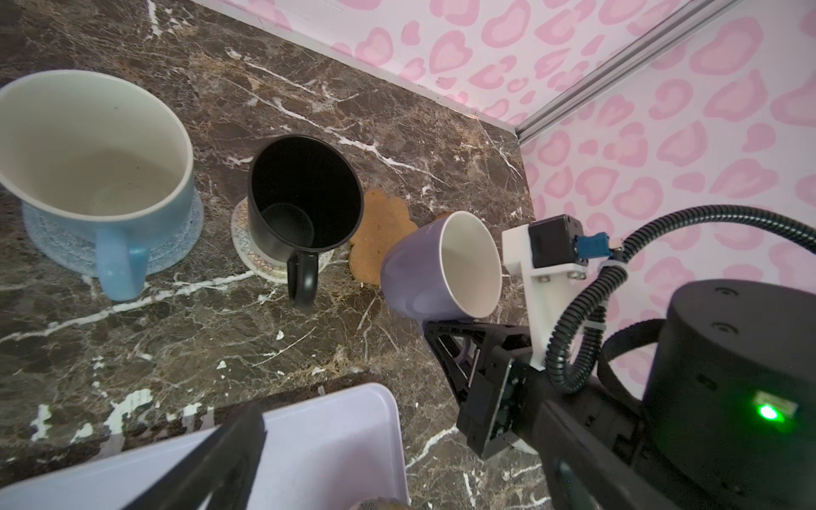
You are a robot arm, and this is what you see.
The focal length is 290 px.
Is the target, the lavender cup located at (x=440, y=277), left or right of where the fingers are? right
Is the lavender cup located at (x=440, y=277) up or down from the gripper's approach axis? down
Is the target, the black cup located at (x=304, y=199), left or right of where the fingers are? left
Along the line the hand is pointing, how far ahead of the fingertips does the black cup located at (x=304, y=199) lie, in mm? 229 millimetres
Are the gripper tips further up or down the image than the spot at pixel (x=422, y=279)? down
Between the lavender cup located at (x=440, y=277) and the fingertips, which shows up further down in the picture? the fingertips
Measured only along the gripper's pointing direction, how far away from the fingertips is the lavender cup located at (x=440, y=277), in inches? 5.0 inches
